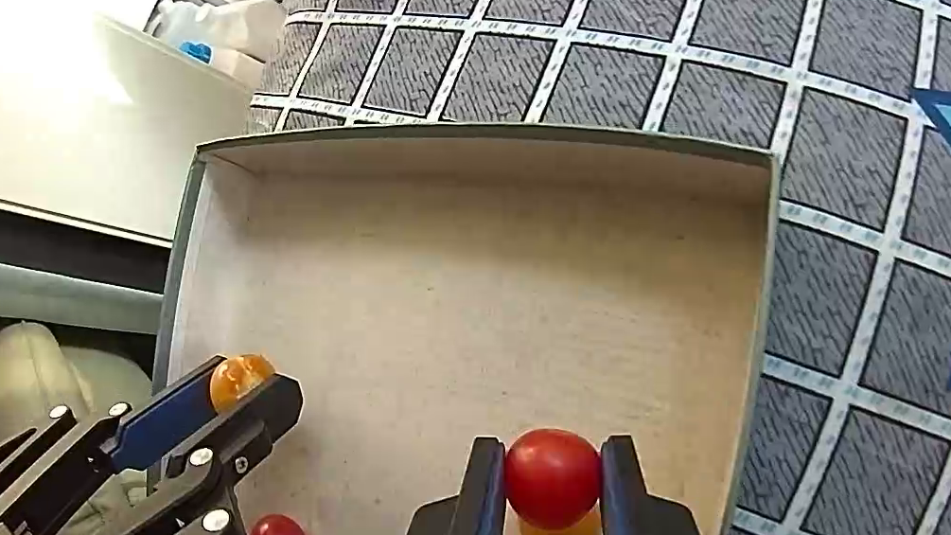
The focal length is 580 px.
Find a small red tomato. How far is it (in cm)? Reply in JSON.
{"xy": [550, 465], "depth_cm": 10.9}
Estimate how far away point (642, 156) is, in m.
0.145
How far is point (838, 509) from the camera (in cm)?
14.1
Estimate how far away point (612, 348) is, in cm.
16.7
